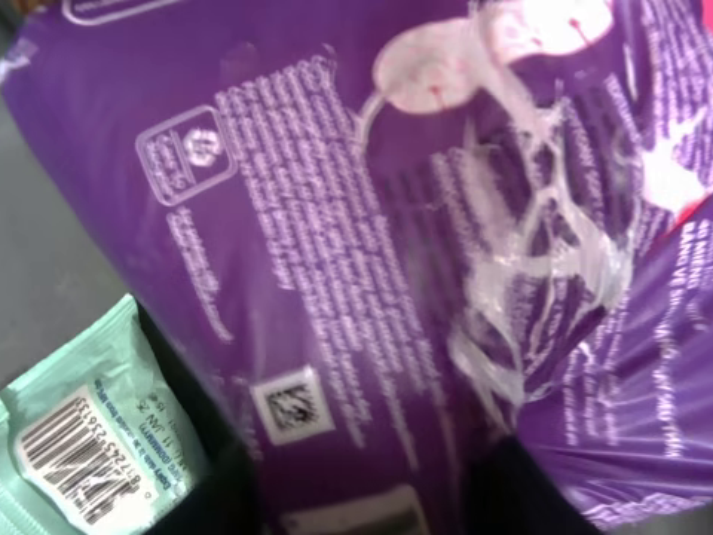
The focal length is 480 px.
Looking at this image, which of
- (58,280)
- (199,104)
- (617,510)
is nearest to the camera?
(199,104)

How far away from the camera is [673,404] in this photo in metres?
0.10

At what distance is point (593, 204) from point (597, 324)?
0.02 meters

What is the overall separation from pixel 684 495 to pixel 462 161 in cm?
8.9

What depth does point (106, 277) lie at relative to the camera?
12.2cm

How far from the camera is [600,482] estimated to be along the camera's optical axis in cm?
9.3

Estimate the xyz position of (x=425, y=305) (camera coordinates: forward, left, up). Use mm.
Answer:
(69, -10, -5)

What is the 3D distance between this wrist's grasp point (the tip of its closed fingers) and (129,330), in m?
0.07

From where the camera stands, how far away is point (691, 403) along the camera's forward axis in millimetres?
98

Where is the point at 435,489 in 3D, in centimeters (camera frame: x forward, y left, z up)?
(7.3, -1.2, -3.4)

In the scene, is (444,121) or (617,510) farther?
(617,510)

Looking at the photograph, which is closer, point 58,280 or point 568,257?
point 568,257

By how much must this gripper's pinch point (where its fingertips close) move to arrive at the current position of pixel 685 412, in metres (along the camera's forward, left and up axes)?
(0.002, -0.068, 0.004)

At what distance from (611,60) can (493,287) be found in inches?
1.67

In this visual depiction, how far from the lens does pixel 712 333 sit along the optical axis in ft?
0.32

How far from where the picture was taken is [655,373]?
3.73 inches

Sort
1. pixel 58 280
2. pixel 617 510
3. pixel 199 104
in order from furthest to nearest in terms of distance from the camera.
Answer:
pixel 58 280, pixel 617 510, pixel 199 104

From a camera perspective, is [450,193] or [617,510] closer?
[450,193]

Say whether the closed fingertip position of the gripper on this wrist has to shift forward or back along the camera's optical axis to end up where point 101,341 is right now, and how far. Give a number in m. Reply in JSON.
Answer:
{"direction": "forward", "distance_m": 0.027}

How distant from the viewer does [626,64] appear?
0.08 meters

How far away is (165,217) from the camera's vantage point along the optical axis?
68mm

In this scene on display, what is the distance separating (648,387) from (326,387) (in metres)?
0.07

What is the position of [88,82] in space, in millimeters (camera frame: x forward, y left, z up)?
(68, 38, 26)

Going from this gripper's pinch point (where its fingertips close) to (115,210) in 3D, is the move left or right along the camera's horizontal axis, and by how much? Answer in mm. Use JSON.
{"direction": "left", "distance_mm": 35}

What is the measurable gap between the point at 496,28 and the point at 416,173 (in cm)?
2.7

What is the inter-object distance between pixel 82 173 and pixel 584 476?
0.10 metres

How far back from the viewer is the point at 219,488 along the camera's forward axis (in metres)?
0.07
